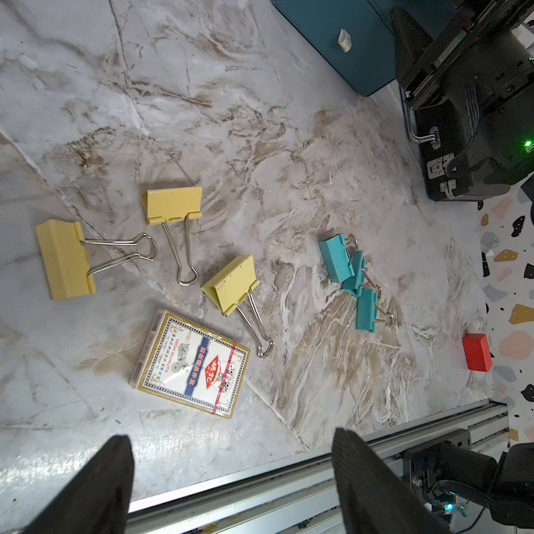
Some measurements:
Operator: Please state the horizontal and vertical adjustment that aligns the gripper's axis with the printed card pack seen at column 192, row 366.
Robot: left 3.3cm, down 8.0cm
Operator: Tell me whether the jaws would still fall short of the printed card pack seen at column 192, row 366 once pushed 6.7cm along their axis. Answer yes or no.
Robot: yes
